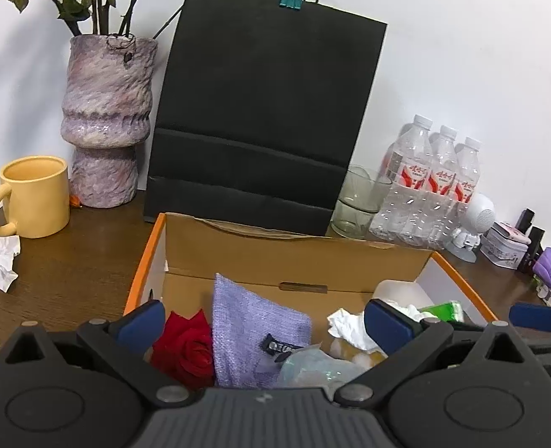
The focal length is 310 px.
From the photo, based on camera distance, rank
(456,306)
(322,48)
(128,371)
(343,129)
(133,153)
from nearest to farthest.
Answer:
(128,371) → (456,306) → (322,48) → (343,129) → (133,153)

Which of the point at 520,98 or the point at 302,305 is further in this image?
the point at 520,98

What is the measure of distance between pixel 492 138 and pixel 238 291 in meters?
0.61

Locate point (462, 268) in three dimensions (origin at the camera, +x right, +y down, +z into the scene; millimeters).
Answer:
(362, 86, 525)

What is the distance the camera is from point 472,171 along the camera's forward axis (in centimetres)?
50.3

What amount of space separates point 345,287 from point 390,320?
0.853 feet

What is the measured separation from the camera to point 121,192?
417mm

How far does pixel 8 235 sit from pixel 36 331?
31.8 cm

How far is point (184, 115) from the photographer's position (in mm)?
359

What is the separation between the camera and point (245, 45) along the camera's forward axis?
33.4 centimetres

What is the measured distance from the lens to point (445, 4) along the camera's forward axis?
1.309 feet

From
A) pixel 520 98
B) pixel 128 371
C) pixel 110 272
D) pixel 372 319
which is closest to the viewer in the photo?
pixel 128 371

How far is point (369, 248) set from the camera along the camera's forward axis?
1.147ft

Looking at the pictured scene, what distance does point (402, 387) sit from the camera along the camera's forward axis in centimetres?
5.9

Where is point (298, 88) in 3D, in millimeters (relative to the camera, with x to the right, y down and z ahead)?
(29, -166, 360)

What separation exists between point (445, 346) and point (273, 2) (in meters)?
0.39

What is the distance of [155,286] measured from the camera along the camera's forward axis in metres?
0.26

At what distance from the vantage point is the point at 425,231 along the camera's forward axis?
562mm

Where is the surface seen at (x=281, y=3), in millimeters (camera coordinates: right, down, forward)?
(10, -272, 317)

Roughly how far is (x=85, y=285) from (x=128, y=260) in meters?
0.06

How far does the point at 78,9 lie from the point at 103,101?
138 millimetres

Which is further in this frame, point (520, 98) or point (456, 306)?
point (520, 98)

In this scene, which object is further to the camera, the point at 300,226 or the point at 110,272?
the point at 300,226
